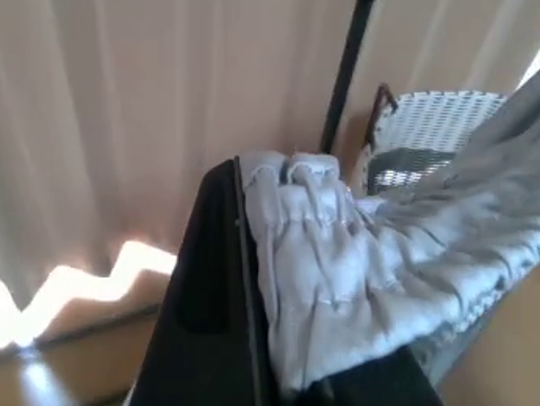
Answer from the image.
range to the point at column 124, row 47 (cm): 80.9
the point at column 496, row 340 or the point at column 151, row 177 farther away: point at column 496, row 340
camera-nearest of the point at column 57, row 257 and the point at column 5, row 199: point at column 5, row 199
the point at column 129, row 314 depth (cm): 113.3
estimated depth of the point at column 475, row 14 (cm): 116.6
